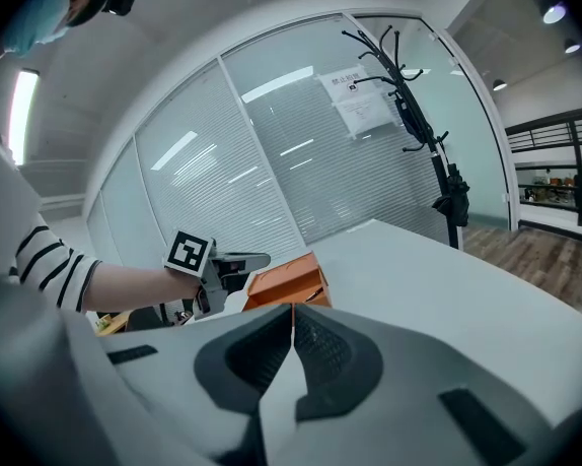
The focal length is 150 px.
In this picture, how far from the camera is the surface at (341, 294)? 37.8 cm
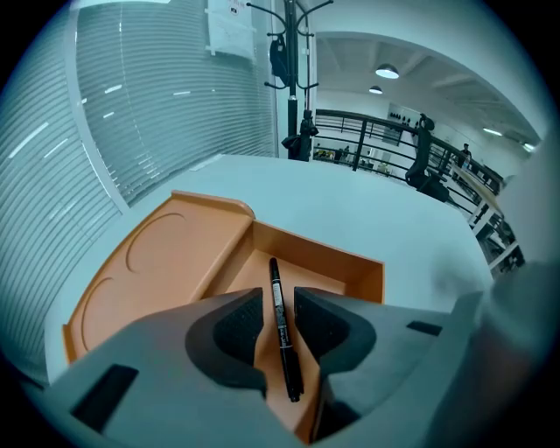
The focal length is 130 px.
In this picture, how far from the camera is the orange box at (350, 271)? 12.0 cm
